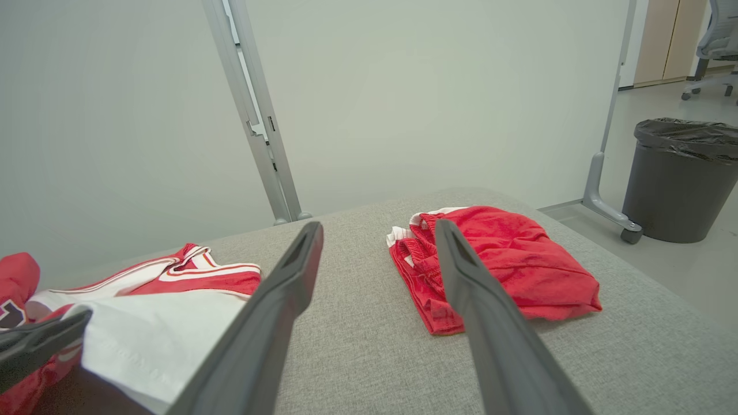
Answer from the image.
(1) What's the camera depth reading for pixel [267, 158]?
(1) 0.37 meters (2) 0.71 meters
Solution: (2)
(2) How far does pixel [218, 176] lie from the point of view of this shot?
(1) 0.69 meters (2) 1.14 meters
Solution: (1)
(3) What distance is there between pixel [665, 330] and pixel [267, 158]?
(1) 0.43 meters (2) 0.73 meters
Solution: (2)
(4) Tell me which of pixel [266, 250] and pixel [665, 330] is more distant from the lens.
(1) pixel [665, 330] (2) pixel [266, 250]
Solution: (2)
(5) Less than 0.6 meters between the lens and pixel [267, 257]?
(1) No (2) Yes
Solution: (2)
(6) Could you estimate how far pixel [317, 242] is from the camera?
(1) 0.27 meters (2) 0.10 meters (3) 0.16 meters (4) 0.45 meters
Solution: (2)
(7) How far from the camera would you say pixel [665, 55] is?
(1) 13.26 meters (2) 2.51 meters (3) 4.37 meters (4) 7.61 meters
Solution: (2)
